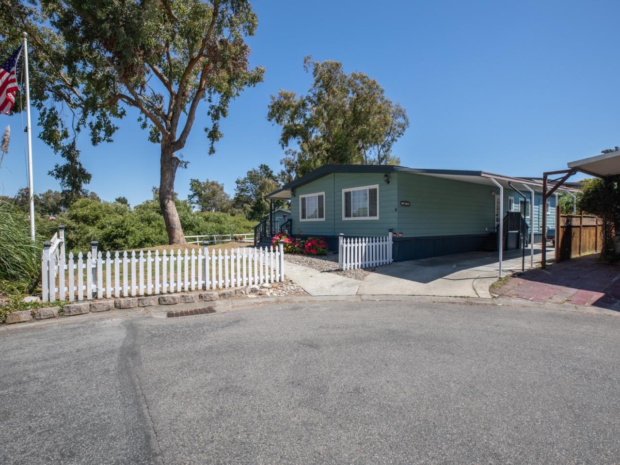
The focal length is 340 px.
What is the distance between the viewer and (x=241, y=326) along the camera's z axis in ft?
16.9

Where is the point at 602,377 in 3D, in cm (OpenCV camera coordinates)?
(289, 143, 325)

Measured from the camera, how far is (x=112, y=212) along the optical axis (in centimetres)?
2537

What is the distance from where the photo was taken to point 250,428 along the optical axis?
2.52m

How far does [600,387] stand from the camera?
3069mm

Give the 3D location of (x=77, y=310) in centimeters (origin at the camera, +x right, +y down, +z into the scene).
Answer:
(-398, 133, 586)

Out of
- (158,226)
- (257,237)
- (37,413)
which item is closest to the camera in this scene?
(37,413)

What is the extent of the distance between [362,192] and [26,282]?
398 inches

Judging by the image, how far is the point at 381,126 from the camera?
27020mm

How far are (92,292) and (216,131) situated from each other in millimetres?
13421

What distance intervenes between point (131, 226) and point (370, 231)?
51.6ft

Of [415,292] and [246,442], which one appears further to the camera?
[415,292]

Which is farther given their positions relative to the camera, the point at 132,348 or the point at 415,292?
the point at 415,292

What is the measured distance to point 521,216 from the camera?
15.0 metres

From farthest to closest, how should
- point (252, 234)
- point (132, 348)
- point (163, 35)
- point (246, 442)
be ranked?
point (252, 234), point (163, 35), point (132, 348), point (246, 442)

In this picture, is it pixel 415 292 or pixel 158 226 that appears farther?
pixel 158 226

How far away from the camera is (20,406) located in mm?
2908

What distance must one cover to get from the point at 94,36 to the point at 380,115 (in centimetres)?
1987

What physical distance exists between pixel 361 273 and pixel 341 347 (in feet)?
17.8

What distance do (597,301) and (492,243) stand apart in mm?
7883

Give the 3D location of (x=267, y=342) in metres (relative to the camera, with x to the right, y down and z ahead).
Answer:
(-0.54, 1.42, 4.36)

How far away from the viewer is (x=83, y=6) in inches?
458

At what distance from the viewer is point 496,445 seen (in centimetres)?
227
